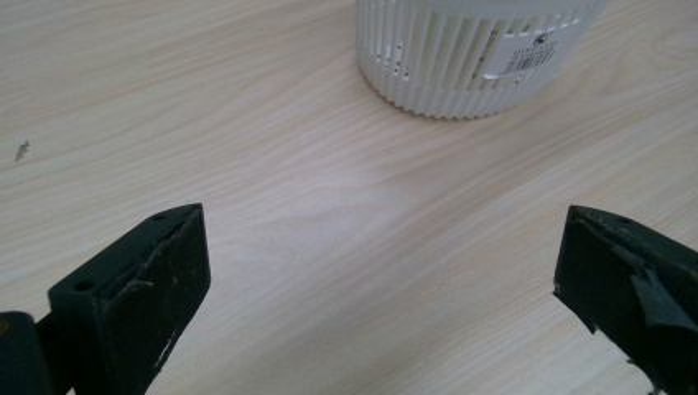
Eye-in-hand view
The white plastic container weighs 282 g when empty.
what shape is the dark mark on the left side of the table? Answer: It's a small, irregular smudge, longer than it is wide.
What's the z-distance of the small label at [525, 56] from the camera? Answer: 8.0 in
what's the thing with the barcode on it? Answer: It's a white ribbed plastic container, like a basket or bin, with slots in its side.
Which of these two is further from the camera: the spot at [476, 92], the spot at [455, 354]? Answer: The spot at [476, 92]
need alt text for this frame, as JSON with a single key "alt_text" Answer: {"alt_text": "Wrist camera view of a light wood-grain surface with a white slotted plastic container at the top and two black gripper fingers at the lower edges."}
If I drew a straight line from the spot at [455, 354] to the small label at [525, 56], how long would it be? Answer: 6.6 in
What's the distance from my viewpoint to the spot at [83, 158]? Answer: 9.1 in
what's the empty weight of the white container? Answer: It weighs 282 g empty.
